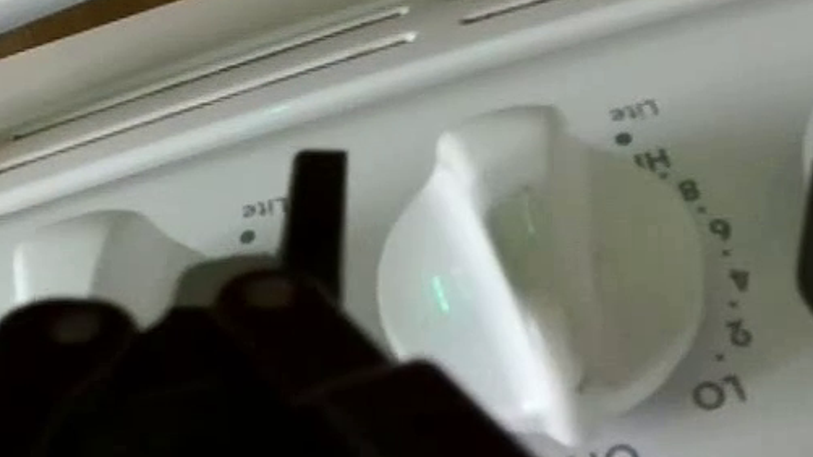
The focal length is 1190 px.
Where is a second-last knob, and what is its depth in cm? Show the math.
Pixel: (530, 277)
Endpoints: (417, 193), (676, 365)
Size in pixels = sqrt((676 - 417)**2 + (365 - 193)**2) = 311 px
Real size ~ 4.6 cm
Distance from the camera = focal length * real size / size in pixels = 1190 * 4.6 / 311 = 17.6 cm
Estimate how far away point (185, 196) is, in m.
0.230
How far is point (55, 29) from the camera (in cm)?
42.0
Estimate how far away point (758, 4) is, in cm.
24.1
